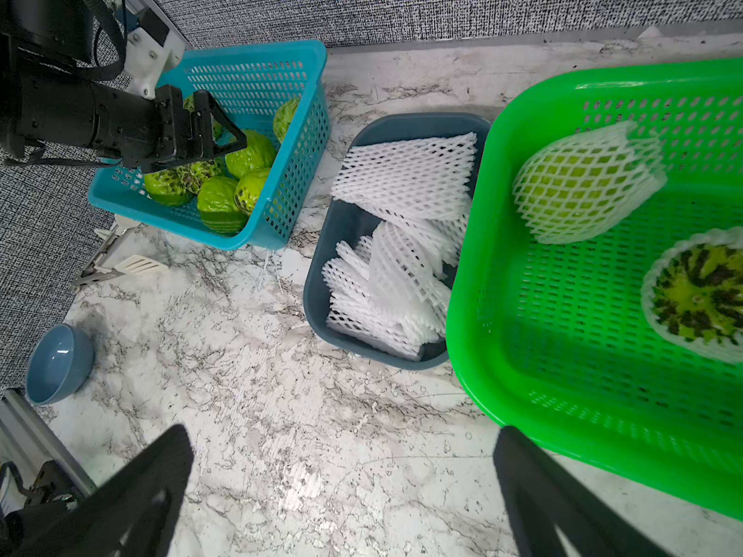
How far must the fingertips go to be at the green basket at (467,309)? Answer: about 0.169 m
